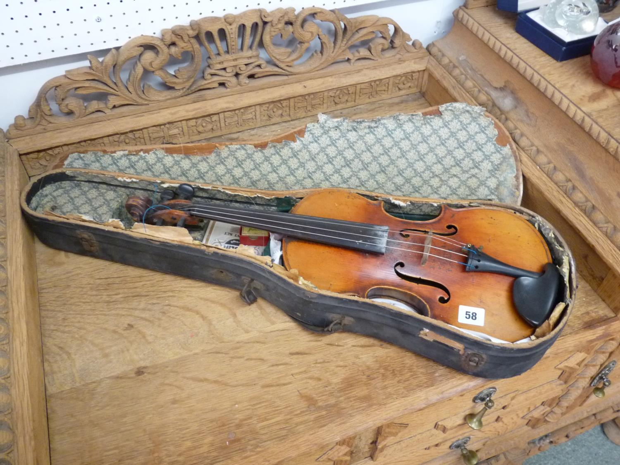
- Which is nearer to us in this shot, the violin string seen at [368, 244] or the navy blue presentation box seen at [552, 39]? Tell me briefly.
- Looks like the violin string.
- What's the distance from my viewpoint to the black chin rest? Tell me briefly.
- Depth: 103 centimeters.
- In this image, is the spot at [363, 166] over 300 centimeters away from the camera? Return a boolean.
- false
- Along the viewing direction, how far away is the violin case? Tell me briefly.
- 122 centimeters.
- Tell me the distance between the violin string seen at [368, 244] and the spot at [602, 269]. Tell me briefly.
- Straight line: 34 centimeters.
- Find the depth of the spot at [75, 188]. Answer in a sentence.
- It's roughly 118 centimeters from the lens.
